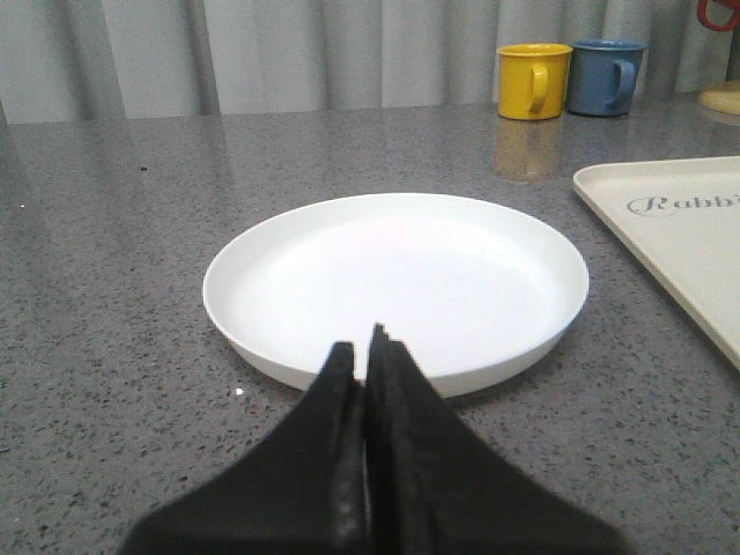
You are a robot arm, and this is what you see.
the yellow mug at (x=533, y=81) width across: 6.6 centimetres
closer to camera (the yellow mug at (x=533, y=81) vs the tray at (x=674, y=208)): The tray
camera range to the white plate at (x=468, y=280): 29.8 centimetres
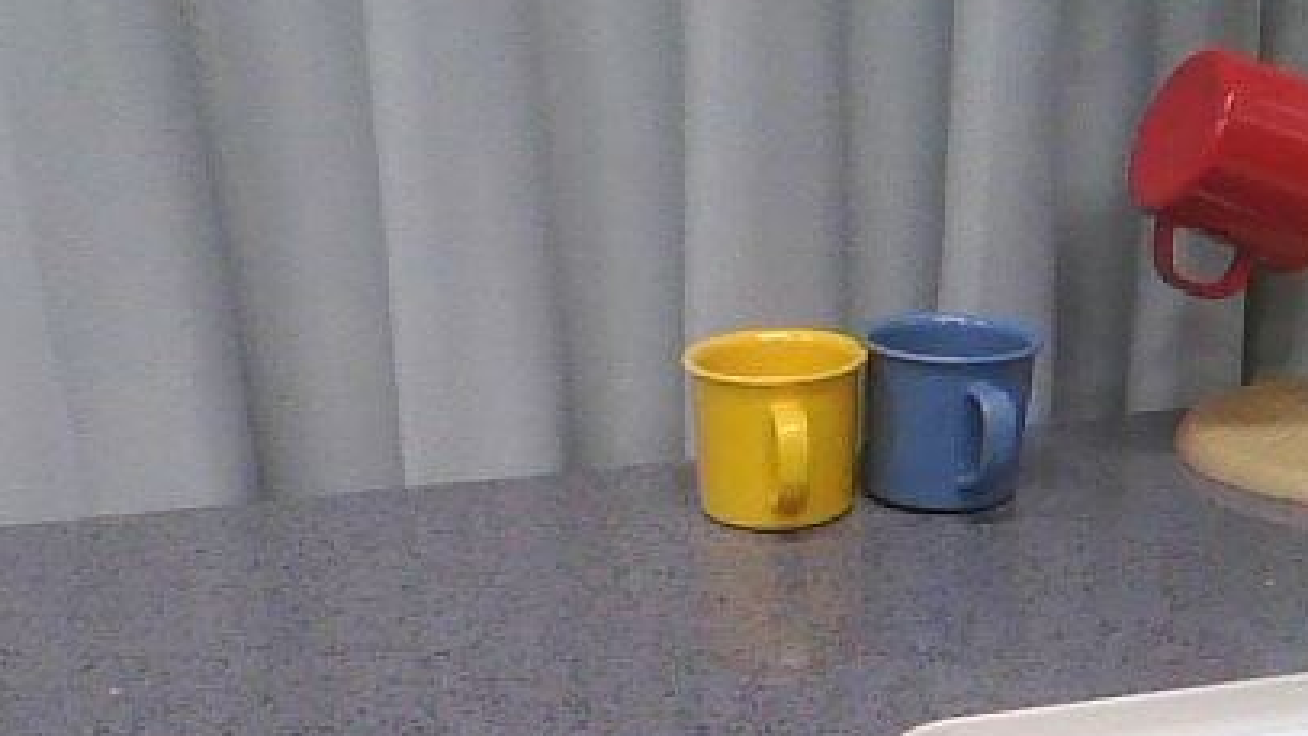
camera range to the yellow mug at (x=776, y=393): 62.7 centimetres
